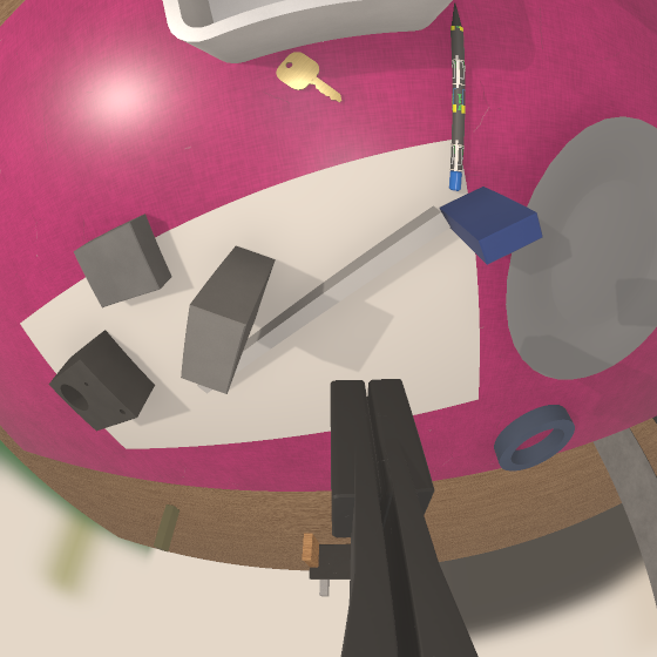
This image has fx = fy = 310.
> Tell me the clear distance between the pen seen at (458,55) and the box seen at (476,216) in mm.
6 mm
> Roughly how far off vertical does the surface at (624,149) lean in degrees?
69 deg
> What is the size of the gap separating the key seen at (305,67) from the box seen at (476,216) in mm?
90 mm
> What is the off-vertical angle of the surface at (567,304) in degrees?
90 deg
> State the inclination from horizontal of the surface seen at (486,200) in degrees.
90 deg
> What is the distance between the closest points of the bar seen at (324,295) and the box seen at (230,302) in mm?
9 mm
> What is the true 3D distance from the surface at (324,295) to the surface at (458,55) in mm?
177 mm
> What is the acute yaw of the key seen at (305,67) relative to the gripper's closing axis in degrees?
40 deg
